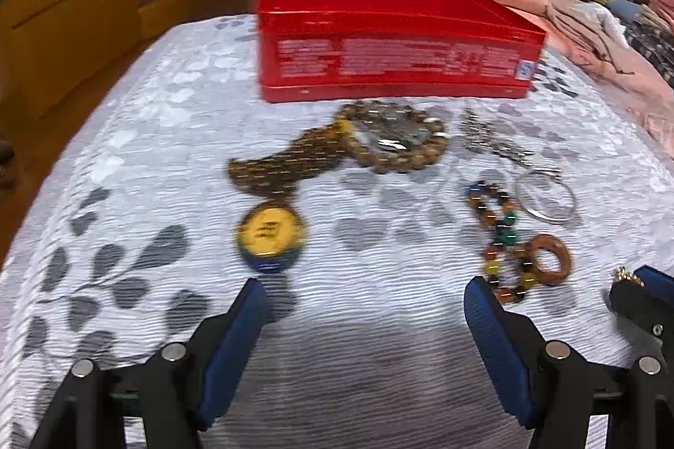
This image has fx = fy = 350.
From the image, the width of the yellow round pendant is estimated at 31 millimetres.
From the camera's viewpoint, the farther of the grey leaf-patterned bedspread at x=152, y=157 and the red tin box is the red tin box.
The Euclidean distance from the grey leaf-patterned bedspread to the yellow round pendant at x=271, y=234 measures 107 millimetres.
